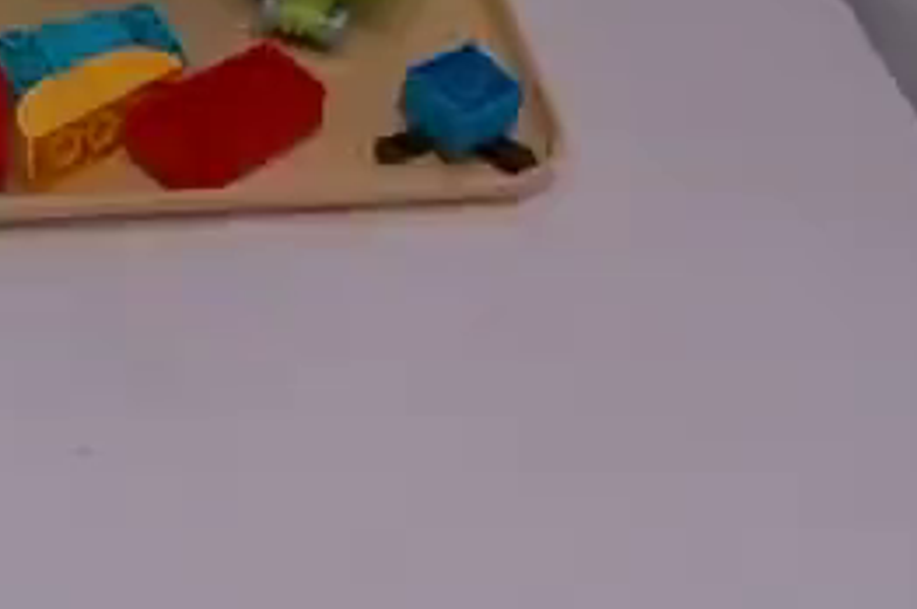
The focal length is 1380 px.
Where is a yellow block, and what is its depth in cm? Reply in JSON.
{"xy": [75, 110], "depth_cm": 44.6}
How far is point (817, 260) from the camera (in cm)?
49.9
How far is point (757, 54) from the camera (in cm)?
57.9
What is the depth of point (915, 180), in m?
0.539
